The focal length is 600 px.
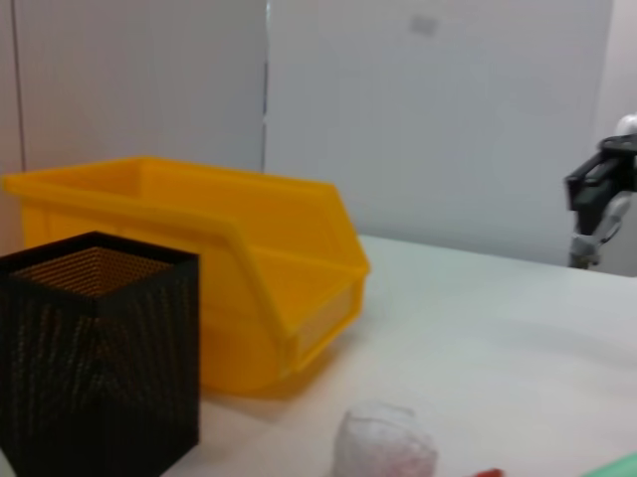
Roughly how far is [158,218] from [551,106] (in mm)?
544

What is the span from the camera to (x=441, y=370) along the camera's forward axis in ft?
1.44

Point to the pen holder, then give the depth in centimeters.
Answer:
[95, 369], 25.4 centimeters

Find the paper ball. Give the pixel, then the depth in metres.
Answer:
[383,441], 0.293 metres

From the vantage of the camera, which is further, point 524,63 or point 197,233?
point 524,63

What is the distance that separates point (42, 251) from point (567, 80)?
0.63 metres

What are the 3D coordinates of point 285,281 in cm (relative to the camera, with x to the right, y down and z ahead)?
(-2.1, 3.2, 48.0)

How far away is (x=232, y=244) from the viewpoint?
0.34m

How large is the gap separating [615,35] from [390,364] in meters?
2.31

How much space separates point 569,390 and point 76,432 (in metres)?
0.32

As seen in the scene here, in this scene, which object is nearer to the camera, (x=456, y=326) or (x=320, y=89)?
(x=456, y=326)

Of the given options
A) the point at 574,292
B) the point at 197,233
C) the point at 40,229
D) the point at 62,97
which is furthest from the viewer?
the point at 574,292

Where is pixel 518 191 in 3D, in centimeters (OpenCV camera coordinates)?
(25.6, -6.2, 75.8)

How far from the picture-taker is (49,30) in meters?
0.45

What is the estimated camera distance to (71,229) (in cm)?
39.7

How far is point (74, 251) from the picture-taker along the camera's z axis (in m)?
0.32

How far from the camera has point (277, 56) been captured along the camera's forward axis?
0.79m

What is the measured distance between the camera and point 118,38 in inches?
20.45

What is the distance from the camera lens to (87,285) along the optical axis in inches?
12.84

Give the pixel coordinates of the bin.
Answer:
(200, 269)
